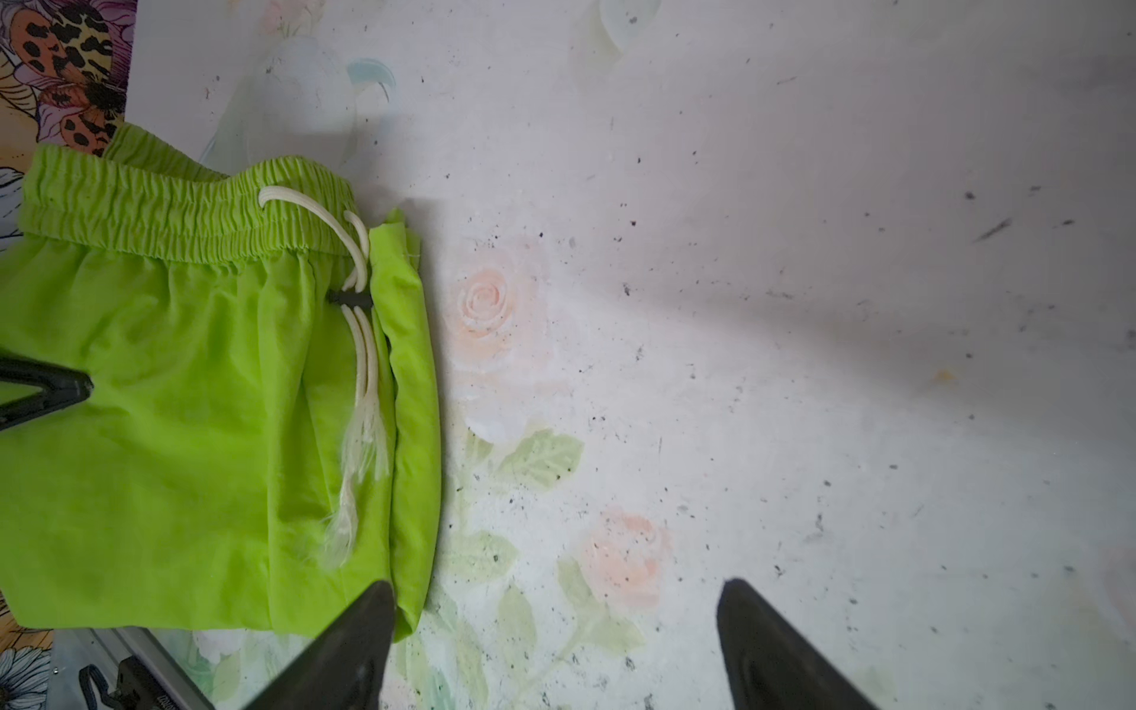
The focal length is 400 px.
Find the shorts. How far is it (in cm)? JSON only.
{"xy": [184, 400], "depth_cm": 24.8}
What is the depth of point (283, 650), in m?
0.314
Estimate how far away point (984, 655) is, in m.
0.143
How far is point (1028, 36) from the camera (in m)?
0.140
